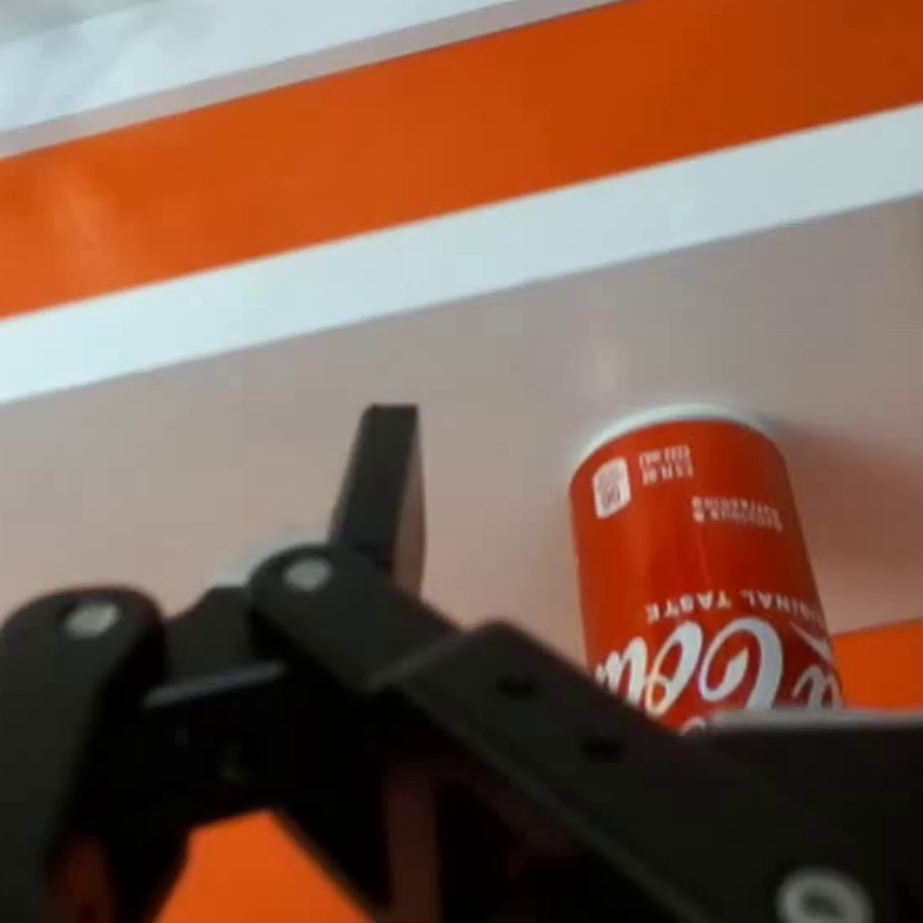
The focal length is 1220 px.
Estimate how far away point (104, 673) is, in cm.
10.0
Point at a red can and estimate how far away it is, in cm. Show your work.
Position in the image: (705, 628)
Edges: (579, 584), (805, 549)
Size in the image = √((805 - 579)² + (584 - 549)²) = 229 px
True size ≈ 5.4 cm
Distance = focal length × true size / size in the image = 1220 × 5.4 / 229 = 28.8 cm
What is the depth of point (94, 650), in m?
0.103
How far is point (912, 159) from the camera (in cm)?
26.3
